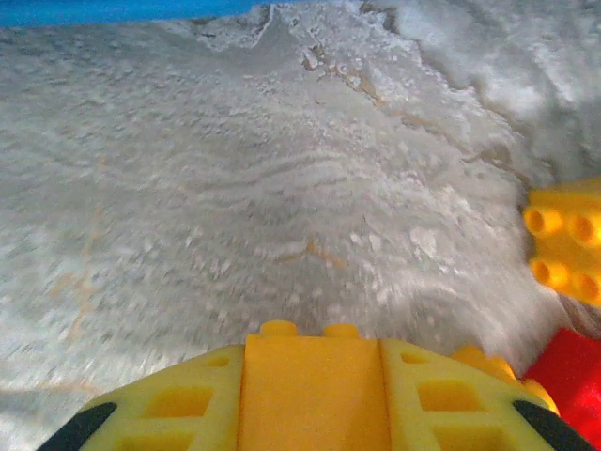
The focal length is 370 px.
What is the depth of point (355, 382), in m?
0.08
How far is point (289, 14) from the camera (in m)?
0.10
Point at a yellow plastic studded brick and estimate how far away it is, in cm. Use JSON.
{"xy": [562, 215], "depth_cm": 10.1}
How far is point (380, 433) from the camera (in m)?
0.07
